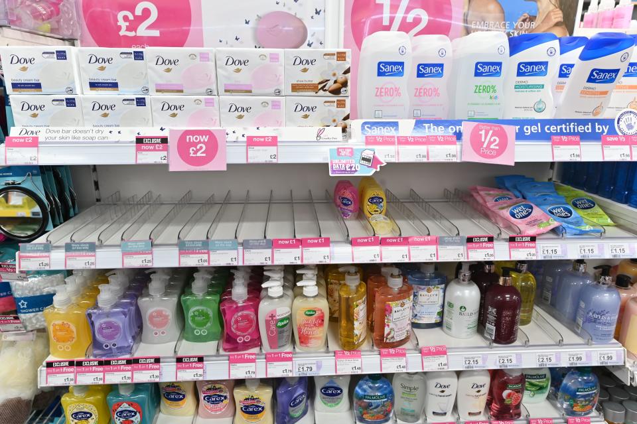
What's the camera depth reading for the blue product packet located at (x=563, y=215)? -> Approximately 96.4 centimeters
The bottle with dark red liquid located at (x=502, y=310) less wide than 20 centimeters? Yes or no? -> Yes
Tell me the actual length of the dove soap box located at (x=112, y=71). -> Approximately 12.2 centimeters
